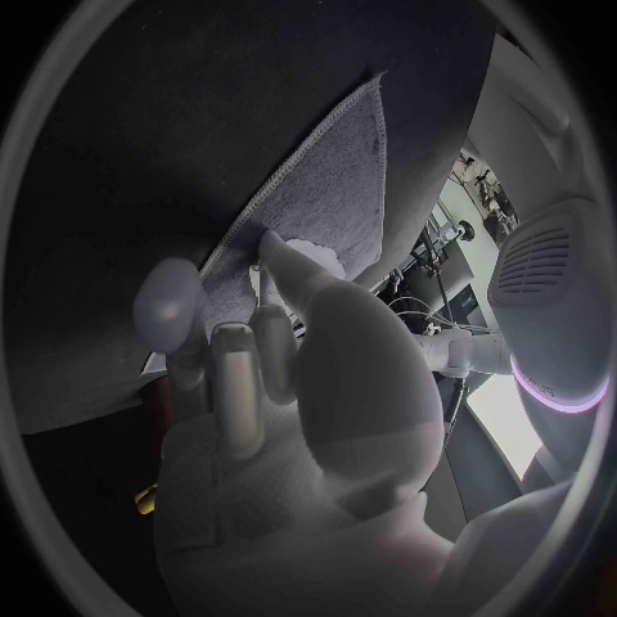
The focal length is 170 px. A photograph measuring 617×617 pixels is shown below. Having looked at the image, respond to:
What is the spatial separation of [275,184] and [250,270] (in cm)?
6.6

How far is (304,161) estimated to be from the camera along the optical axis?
3.39 inches

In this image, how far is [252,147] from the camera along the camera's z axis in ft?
0.223

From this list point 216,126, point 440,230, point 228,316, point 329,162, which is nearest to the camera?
point 216,126

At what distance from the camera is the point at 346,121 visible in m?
0.075

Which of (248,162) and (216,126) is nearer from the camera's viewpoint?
(216,126)

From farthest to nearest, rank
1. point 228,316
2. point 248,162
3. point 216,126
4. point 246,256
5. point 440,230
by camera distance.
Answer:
1. point 440,230
2. point 228,316
3. point 246,256
4. point 248,162
5. point 216,126

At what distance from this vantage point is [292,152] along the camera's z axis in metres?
0.081

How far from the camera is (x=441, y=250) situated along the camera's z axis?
107.2cm

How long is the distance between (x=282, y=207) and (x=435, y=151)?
19.0 centimetres

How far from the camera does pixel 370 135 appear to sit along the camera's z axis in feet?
0.292

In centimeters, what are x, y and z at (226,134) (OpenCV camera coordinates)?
(-3.3, -6.1, 5.7)

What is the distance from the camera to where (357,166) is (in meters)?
0.109

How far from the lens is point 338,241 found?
0.193 metres

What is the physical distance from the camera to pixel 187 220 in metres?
0.078

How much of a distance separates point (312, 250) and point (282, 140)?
10.7cm

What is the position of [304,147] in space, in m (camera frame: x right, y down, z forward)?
(0.001, -0.070, 0.079)

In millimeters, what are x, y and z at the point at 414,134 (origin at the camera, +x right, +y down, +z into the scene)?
(98, -123, 104)

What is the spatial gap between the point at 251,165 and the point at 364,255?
0.815 ft

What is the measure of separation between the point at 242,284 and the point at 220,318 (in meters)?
0.049

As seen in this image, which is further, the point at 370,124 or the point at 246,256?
the point at 246,256

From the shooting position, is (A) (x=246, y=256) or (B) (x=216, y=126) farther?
(A) (x=246, y=256)

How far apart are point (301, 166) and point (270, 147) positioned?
0.022 m
